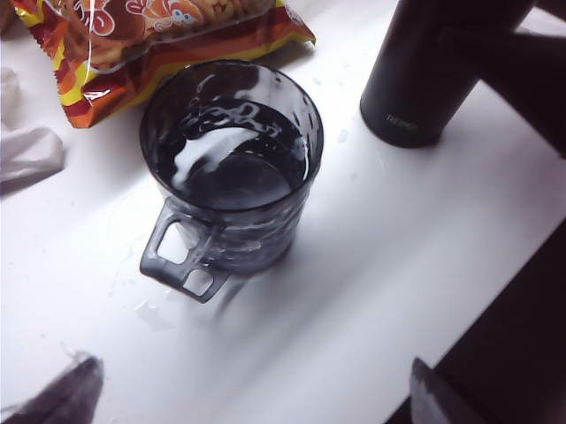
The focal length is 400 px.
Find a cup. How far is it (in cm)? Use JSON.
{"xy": [233, 139], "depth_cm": 20.7}
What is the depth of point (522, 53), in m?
0.184
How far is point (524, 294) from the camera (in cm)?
25.3
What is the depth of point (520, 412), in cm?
22.5
